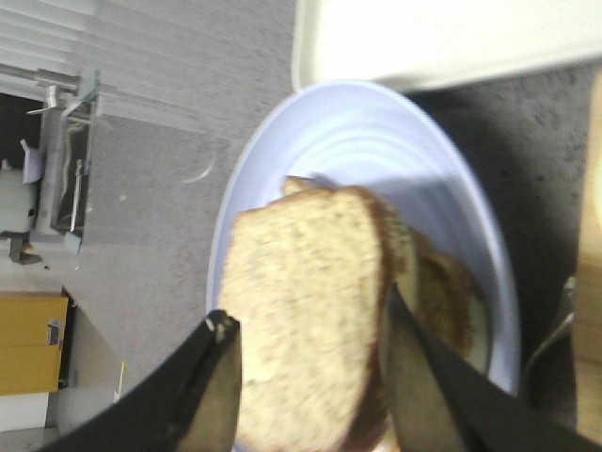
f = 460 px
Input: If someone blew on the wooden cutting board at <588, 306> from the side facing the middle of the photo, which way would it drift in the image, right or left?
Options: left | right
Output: right
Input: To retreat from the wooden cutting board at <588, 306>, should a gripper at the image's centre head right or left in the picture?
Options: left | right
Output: left
